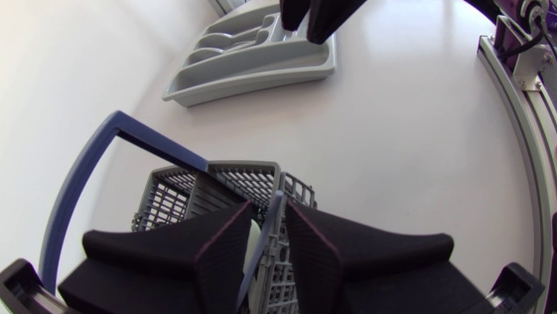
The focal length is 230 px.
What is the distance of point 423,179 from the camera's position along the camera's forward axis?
0.209 metres

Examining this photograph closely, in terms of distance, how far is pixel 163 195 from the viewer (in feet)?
0.709

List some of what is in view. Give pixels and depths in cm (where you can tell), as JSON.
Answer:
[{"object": "grey organizer", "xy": [256, 46]}, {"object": "grey cutlery basket", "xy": [172, 198], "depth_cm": 22.2}]

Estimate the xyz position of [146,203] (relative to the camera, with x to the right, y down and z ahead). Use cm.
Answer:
(-13.2, 4.8, 19.6)

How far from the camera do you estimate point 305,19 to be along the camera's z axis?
0.415m

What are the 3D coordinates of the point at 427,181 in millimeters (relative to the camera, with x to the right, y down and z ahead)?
(163, 28, 206)

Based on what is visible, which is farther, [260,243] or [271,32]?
[271,32]

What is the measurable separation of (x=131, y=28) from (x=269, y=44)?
60.2 centimetres

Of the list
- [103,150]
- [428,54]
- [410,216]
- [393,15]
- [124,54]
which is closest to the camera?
[103,150]

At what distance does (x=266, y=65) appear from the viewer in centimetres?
40.7

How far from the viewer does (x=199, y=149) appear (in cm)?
37.9

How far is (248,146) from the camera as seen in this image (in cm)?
33.3

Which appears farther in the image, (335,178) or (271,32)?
(271,32)

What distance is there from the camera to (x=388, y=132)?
0.827 feet

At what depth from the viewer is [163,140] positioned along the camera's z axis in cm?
13.8

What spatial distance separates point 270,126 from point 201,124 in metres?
0.158

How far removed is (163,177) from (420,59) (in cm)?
38.9

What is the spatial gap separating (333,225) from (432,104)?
0.271 metres
